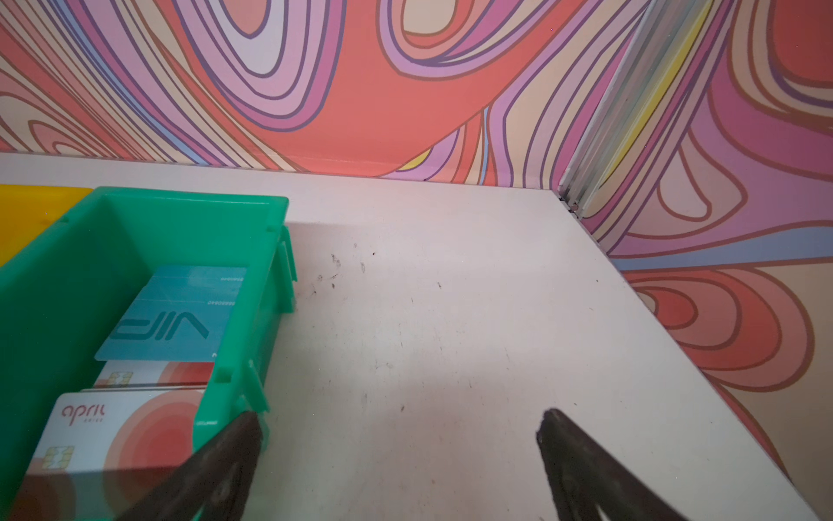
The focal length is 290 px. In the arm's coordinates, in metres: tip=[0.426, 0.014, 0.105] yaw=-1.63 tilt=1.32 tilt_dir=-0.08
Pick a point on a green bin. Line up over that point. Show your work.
Green bin: at (70, 283)
Going straight down, the gripper lands at: (379, 502)
Error right in the picture ≈ -0.177 m
Error up in the picture ≈ 0.077 m
Picture right, in the arm's axes = (cos(yaw), sin(yaw)) = (cos(-1.63), sin(-1.63)) = (-0.059, -0.998)
Picture up, in the arm's axes = (-sin(yaw), cos(yaw)) = (0.998, -0.059)
Move = error right × picture right + error up × picture up = -0.177 × (-0.059, -0.998) + 0.077 × (0.998, -0.059) = (0.087, 0.172) m
Goal = tip + move = (0.426, 0.014) + (0.087, 0.172) = (0.513, 0.186) m
Distance to move = √(0.087² + 0.172²) = 0.193 m
Lined up already (within 0.02 m)? 0.193 ≥ 0.02, so no
